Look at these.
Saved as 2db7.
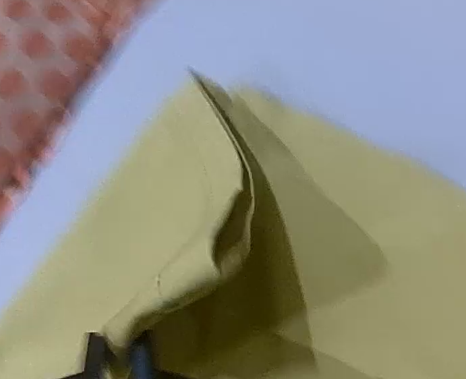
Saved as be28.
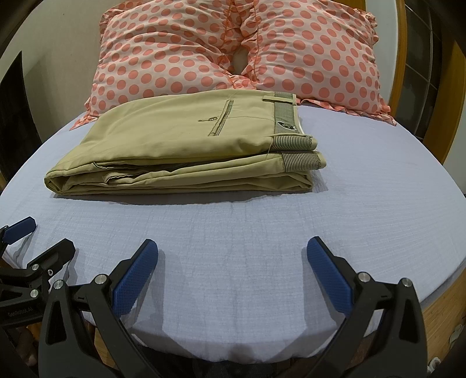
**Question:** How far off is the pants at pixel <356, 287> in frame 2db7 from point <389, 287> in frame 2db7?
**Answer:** about 1.1 centimeters

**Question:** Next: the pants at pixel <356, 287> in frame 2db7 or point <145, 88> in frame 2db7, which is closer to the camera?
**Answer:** the pants at pixel <356, 287> in frame 2db7

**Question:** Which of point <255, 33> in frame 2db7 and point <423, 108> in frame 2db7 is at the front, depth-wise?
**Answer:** point <423, 108> in frame 2db7

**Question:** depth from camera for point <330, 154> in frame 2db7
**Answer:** about 15.6 centimeters

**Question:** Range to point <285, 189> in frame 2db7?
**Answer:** about 15.9 centimeters

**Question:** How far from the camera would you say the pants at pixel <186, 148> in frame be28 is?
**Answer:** about 12.9 centimeters

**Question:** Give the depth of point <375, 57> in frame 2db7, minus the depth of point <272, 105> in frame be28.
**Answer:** -6.9 centimeters

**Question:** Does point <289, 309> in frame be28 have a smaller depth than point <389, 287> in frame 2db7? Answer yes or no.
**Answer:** yes

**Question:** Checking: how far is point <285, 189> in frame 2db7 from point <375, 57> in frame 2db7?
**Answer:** about 7.4 centimeters

